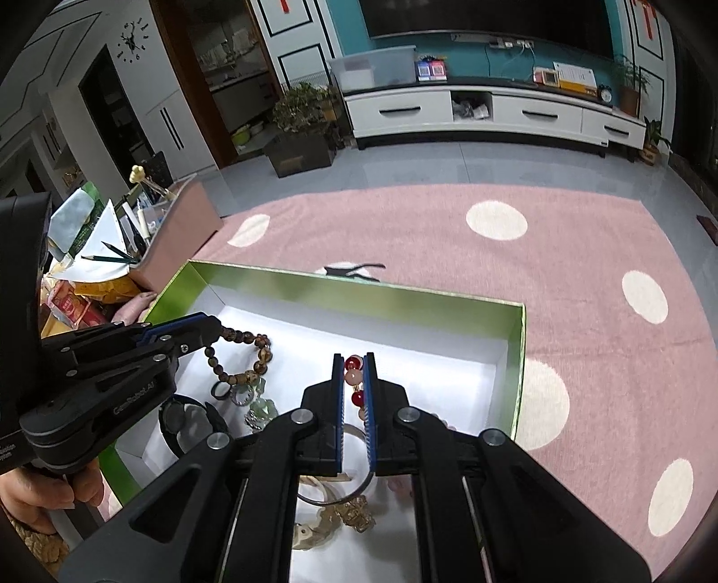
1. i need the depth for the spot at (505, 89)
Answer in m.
1.026 m.
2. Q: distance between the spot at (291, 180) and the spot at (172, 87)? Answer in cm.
165.6 cm.
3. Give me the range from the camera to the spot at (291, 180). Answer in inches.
60.7 in.
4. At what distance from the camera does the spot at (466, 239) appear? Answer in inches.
10.4 in.
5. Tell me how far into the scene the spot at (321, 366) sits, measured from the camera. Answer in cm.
20.9 cm.
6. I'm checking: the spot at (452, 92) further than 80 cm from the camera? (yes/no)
Yes.
